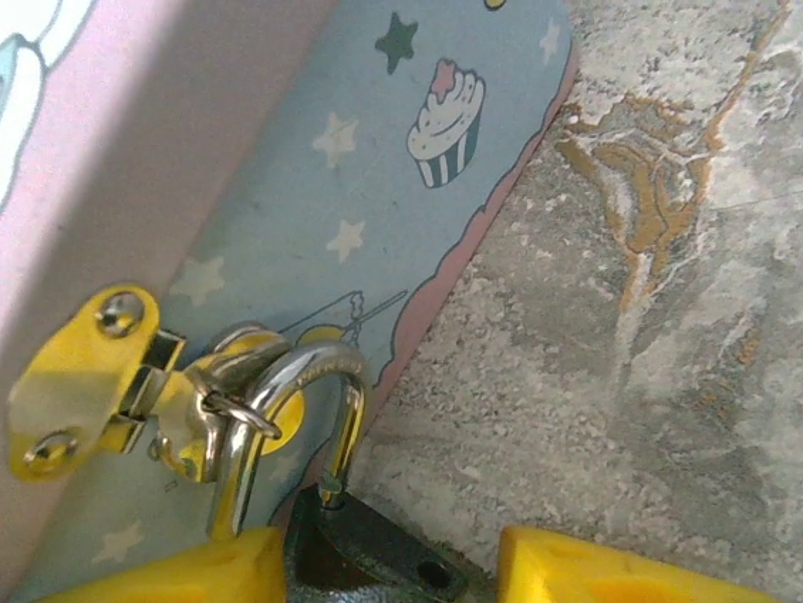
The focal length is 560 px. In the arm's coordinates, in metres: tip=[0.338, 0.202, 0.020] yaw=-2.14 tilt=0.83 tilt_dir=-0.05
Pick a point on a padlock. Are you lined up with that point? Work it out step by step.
Padlock: at (373, 590)
Spot straight below the gripper: (394, 552)
Gap right in the image: about -0.001 m
Gap up in the image: about -0.006 m
Image right, in the arm's axes = (cos(yaw), sin(yaw)) = (cos(-2.14), sin(-2.14)) = (-0.539, -0.842)
Image up, in the arm's axes = (-sin(yaw), cos(yaw)) = (0.842, -0.539)
Move = gap right * image right + gap up * image up = -0.001 * (-0.539, -0.842) + (-0.006) * (0.842, -0.539) = (-0.005, 0.004) m
New position = tip + move = (0.338, 0.202) + (-0.005, 0.004) = (0.333, 0.206) m
Distance to move = sqrt((-0.005)^2 + 0.004^2) = 0.006 m
Lined up (within 0.02 m)? 0.006 < 0.02, so yes
